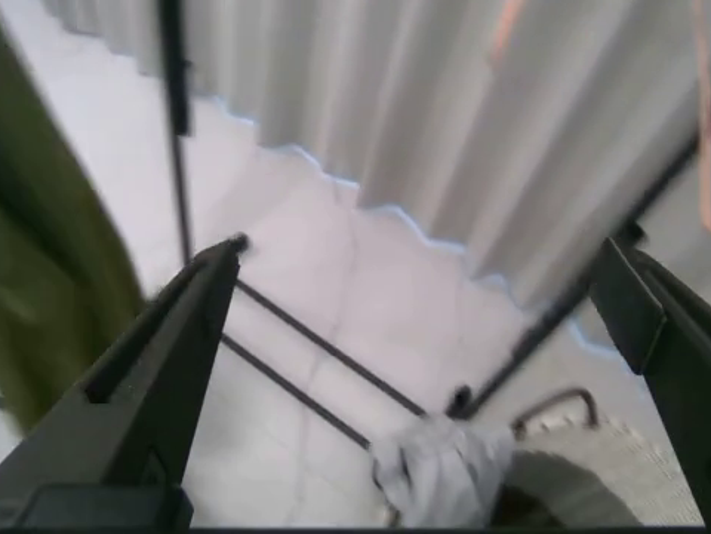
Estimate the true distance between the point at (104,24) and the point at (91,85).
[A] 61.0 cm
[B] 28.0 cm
B
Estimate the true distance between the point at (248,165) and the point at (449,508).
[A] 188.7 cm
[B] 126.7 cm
B
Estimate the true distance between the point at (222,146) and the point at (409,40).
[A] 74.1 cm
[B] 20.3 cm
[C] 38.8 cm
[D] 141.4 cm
A
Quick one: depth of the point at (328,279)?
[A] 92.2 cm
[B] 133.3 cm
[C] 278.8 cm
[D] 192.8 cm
B
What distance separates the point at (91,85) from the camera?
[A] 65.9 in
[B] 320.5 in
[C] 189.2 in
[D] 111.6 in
A
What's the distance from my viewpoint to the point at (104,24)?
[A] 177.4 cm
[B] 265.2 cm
A
